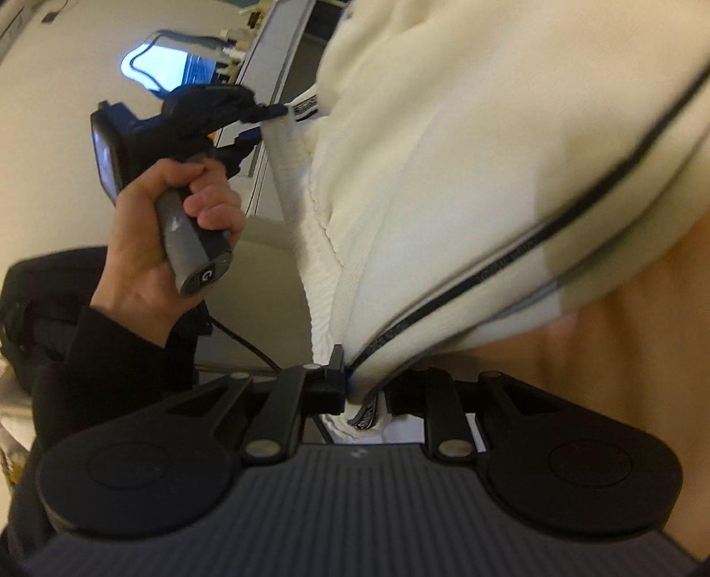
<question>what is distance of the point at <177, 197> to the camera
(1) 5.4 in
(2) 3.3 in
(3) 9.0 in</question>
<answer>(3) 9.0 in</answer>
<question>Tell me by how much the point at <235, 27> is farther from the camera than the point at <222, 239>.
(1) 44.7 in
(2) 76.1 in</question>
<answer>(1) 44.7 in</answer>
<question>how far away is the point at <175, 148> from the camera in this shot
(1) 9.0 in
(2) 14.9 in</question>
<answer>(1) 9.0 in</answer>
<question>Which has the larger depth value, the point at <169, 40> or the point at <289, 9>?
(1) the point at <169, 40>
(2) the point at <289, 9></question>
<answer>(1) the point at <169, 40></answer>
